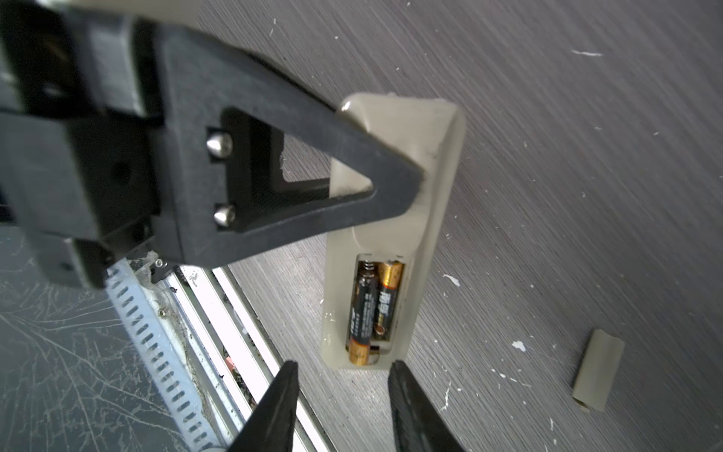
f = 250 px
Check the length of the loose cover located at x=598, y=369.
1. 14 millimetres
2. 59 millimetres
3. 37 millimetres
4. 23 millimetres
Answer:
2. 59 millimetres
